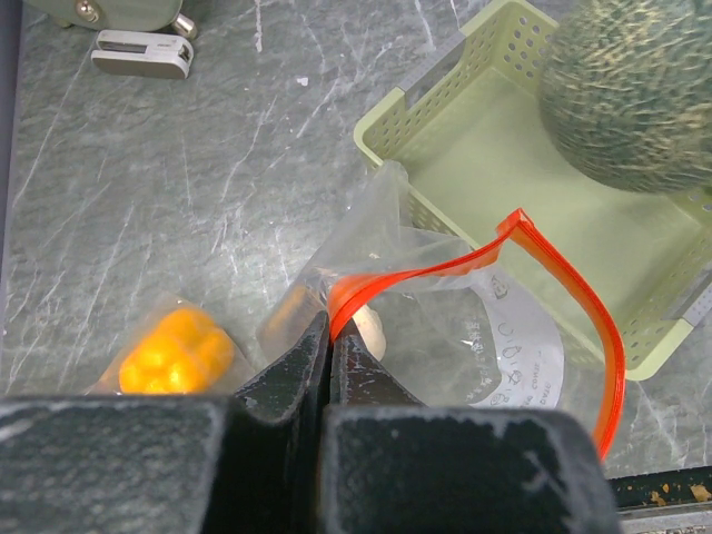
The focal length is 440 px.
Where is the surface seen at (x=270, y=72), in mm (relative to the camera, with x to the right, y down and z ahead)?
(-93, -218, 480)

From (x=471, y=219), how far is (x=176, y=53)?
0.355 meters

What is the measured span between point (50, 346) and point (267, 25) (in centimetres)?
41.3

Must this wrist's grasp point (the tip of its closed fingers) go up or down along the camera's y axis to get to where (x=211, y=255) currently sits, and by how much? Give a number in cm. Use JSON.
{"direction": "up", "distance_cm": 3.3}

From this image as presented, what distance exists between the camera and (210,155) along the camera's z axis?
18.05 inches

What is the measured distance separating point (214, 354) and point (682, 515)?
1.328ft

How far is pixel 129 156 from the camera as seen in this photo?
1.519 ft

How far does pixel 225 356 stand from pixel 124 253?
0.574 feet

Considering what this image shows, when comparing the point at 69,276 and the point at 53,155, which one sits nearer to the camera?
the point at 69,276

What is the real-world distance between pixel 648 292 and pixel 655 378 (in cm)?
7.7

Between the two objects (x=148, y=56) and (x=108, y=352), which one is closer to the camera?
(x=108, y=352)

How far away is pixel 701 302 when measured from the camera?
314mm

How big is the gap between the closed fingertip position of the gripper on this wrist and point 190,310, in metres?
0.257

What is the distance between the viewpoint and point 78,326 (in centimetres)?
42.0

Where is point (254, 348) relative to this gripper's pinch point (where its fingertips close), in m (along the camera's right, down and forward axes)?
(-0.095, 0.055, 0.257)

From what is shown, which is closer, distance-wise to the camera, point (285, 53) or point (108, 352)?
point (108, 352)

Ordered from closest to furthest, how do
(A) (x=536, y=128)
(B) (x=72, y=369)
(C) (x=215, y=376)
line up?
(C) (x=215, y=376), (B) (x=72, y=369), (A) (x=536, y=128)

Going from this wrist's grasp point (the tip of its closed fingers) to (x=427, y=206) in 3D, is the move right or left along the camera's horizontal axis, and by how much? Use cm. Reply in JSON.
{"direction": "right", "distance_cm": 5.6}

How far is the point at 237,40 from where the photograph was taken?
493 mm

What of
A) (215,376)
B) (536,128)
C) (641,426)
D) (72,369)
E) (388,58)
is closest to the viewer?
(215,376)

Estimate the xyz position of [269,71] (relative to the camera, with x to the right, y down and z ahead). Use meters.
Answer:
(-0.094, -0.220, 0.480)

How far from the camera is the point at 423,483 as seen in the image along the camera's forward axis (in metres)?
0.030

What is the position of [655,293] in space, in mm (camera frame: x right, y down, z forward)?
(265, 21, 380)

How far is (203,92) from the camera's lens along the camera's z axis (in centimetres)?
47.8

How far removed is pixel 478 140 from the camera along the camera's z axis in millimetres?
444

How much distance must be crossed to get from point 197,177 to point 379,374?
0.413 metres

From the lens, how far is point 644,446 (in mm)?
369
